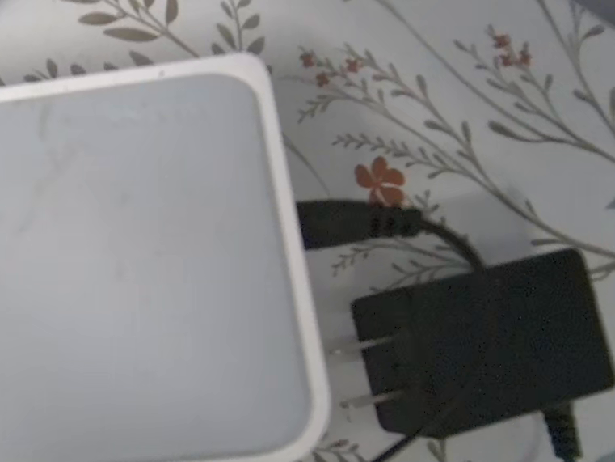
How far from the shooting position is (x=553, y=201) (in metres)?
0.204

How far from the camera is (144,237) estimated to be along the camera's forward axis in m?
0.097

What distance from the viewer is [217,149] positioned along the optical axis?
0.108 meters

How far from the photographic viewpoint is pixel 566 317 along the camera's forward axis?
16.2cm

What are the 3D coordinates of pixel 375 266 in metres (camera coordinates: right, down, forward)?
(0.017, 0.010, 0.172)

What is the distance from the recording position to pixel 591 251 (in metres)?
0.206

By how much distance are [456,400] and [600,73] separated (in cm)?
12.1

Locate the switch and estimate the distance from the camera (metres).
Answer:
(7, 282), 0.087 metres

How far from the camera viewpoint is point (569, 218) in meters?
0.205

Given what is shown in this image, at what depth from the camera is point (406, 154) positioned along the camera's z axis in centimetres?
18.5

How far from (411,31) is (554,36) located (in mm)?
48

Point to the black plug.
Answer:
(350, 224)

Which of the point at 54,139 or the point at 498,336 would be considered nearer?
the point at 54,139

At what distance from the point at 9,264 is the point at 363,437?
0.356 ft

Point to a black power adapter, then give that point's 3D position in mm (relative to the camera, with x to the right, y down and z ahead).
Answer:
(486, 341), at (40, 26, 154)

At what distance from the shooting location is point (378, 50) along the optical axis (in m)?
0.189

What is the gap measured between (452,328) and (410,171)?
0.164 feet

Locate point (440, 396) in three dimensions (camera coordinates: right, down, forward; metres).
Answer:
(0.030, 0.038, 0.148)
